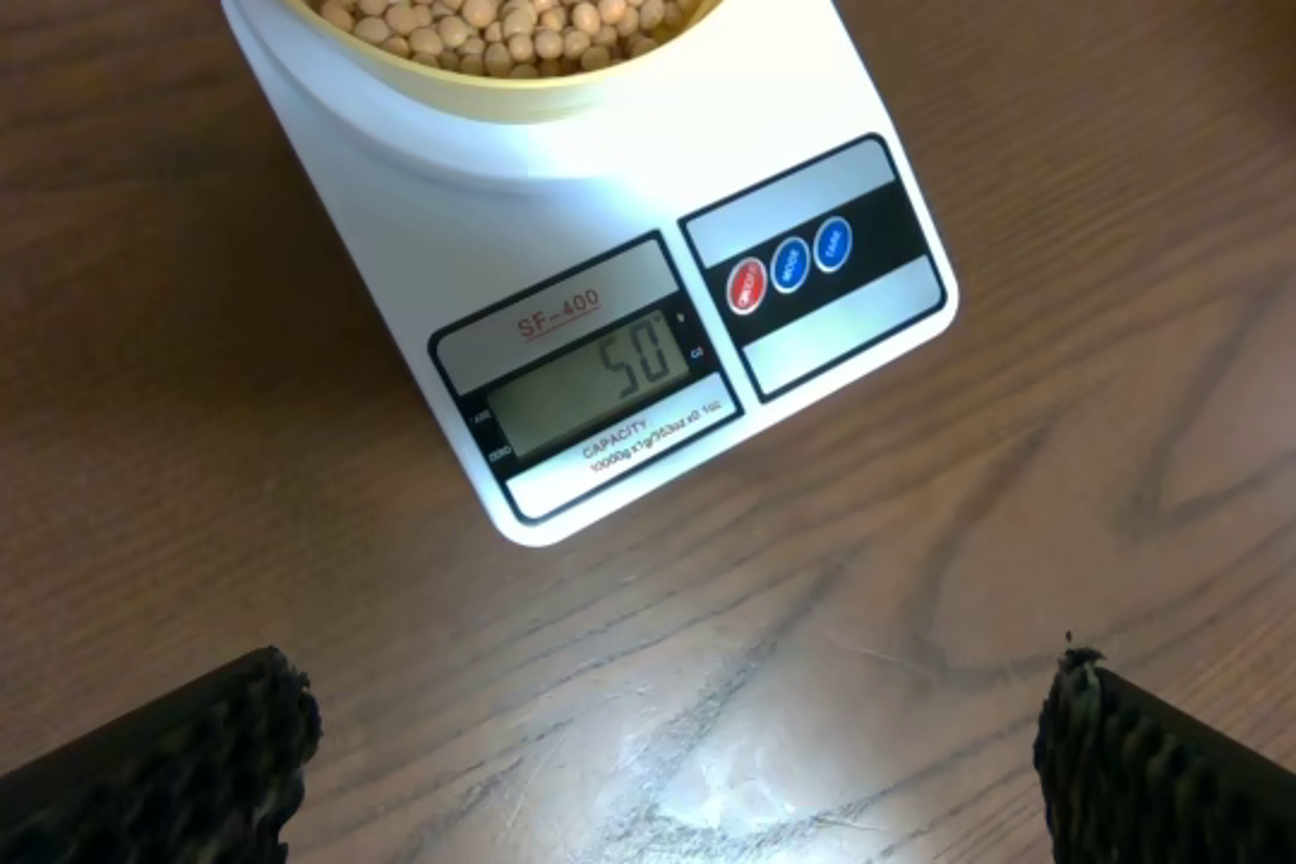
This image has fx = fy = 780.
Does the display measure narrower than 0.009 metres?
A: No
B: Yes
A
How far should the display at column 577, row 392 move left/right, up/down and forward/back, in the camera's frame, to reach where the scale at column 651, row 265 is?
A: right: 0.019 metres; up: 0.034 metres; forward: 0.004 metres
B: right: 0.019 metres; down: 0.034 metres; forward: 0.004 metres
A
